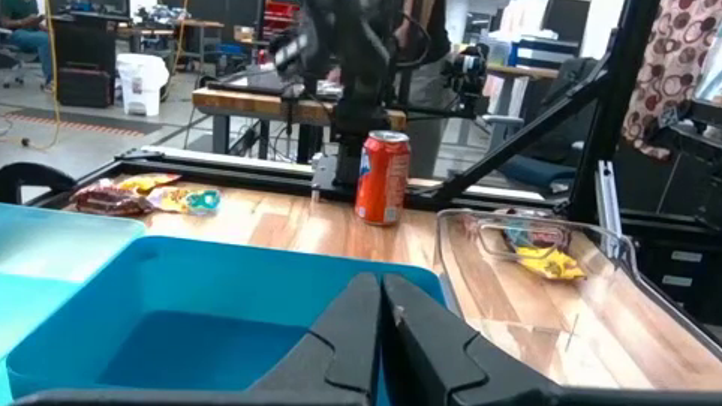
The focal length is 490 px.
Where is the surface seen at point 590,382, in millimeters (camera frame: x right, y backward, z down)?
(189, -404, 148)

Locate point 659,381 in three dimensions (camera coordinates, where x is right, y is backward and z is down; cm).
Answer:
(25.4, -41.9, 15.2)

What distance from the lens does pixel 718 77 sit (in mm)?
2704

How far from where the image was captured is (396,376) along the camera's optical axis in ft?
0.282

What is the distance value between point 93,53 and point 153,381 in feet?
18.060

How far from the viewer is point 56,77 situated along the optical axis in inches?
189.62

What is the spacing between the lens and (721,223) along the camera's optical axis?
791mm

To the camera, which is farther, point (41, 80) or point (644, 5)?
point (41, 80)

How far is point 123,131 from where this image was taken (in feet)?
14.313

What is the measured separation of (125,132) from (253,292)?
4.520 metres

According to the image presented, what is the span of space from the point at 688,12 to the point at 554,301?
10.788 feet

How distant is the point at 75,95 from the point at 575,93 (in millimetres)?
5452

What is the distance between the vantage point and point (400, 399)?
0.085 m

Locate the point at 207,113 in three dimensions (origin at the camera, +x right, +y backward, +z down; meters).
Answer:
(-0.562, -1.753, -0.328)

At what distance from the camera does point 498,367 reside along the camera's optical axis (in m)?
0.065

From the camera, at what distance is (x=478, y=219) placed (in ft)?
2.425

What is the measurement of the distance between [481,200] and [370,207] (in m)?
0.229

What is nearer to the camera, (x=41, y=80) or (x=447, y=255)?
(x=447, y=255)

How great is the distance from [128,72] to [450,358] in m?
5.674

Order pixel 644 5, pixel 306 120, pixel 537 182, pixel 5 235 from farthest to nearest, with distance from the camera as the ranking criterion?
pixel 537 182
pixel 306 120
pixel 644 5
pixel 5 235

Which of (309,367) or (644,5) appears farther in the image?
(644,5)

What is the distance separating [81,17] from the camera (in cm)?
465.3

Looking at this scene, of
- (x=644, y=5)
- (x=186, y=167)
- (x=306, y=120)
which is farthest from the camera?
(x=306, y=120)
